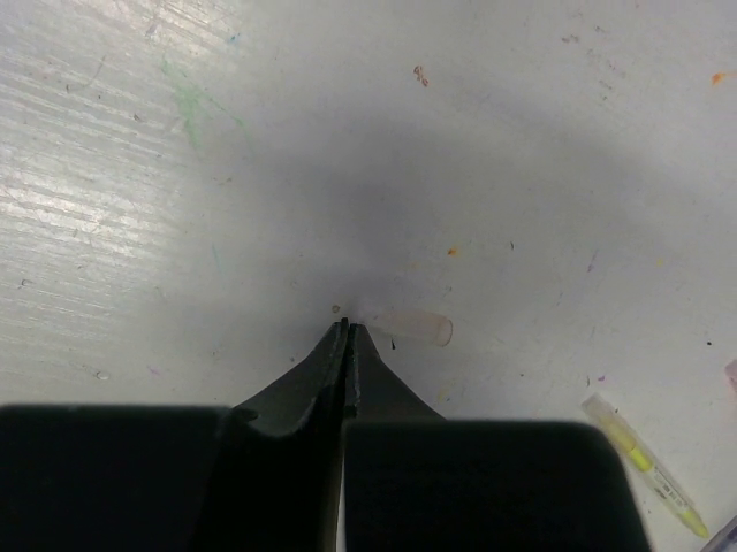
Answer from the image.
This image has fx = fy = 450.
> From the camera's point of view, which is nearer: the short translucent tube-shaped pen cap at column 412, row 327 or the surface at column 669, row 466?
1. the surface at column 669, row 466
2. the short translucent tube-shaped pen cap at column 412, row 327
2
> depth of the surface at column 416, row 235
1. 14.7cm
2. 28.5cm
1
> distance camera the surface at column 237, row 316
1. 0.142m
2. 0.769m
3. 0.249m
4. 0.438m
1
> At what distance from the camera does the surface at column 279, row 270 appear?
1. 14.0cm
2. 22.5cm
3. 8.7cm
1
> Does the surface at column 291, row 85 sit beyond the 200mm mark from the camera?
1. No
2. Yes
1
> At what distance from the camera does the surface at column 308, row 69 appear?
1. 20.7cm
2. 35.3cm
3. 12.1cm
3
